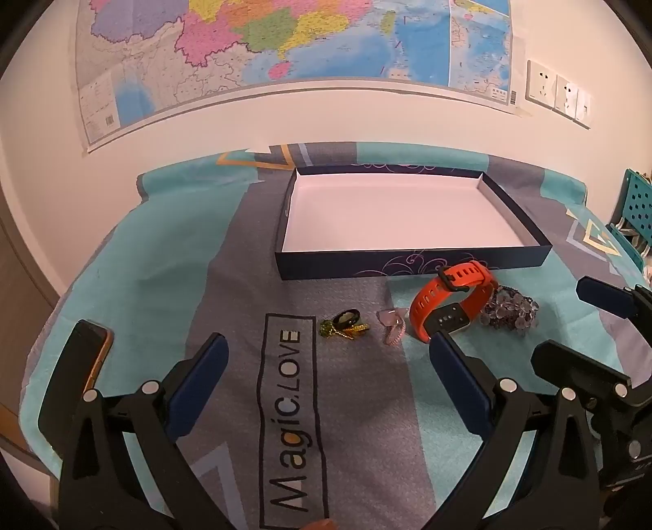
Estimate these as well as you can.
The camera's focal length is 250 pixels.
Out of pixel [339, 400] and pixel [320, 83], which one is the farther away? pixel [320, 83]
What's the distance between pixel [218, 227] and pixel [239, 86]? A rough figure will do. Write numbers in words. twenty-five centimetres
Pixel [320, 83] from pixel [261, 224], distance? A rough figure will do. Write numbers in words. twenty-five centimetres
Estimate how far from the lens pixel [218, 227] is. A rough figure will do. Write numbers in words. twenty-nine centimetres
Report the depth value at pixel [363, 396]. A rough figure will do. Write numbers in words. fourteen centimetres
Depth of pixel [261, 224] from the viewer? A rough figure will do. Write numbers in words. twenty-eight centimetres
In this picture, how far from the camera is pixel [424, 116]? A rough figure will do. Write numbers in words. thirty-five centimetres
